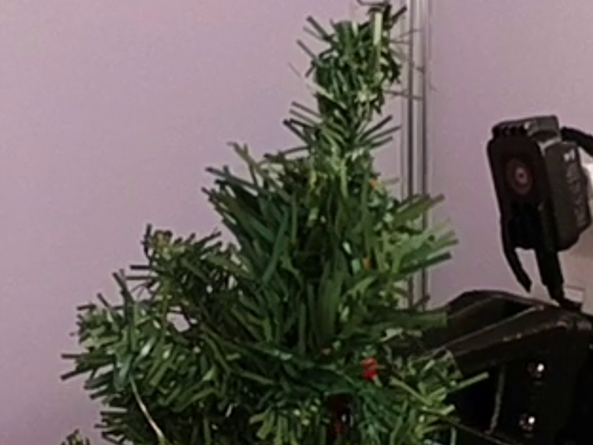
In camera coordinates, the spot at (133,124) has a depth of 24.3 in.
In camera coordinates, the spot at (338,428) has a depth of 7.8 in.
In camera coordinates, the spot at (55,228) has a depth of 22.5 in.
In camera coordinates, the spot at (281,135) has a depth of 29.9 in.
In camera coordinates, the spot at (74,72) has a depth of 22.1 in.
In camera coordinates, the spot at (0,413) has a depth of 21.4 in.
